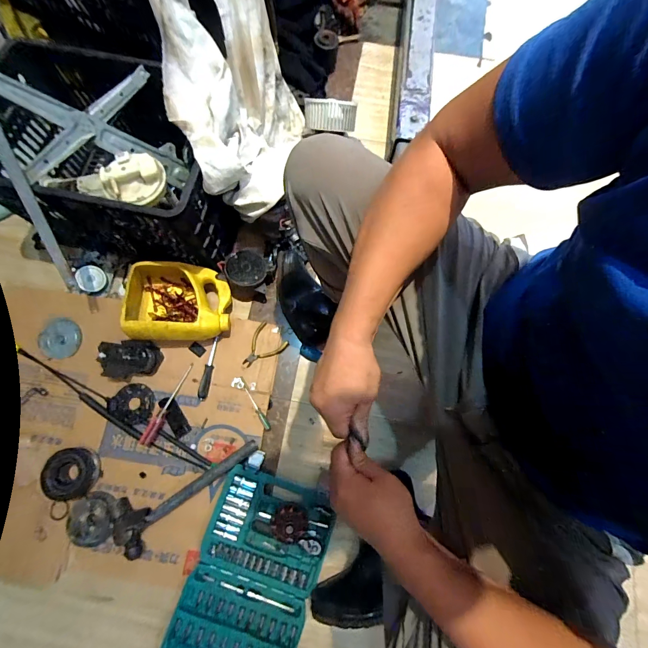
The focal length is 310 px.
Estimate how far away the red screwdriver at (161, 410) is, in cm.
72.2
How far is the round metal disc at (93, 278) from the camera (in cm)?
79.0
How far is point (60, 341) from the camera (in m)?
0.76
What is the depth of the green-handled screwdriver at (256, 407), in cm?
73.5
